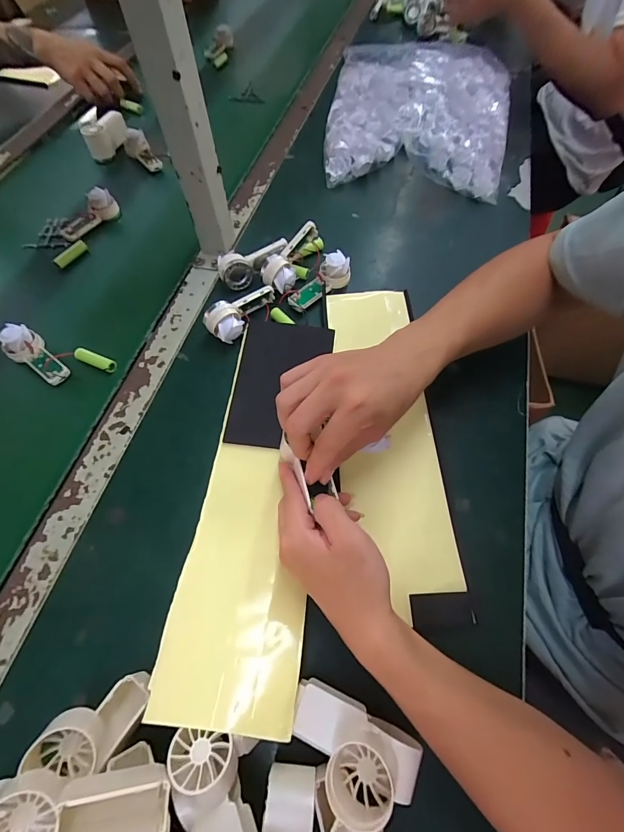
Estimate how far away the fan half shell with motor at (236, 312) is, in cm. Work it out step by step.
Edges: (268, 285), (217, 339)
Physical size ~ 8.7 cm
Apparent size = sqrt((268 - 217)**2 + (339 - 285)**2) = 74 px
Focal length ~ 370 px
Depth = focal length * physical size / apparent size = 370 * 8.7 / 74 = 43.5 cm
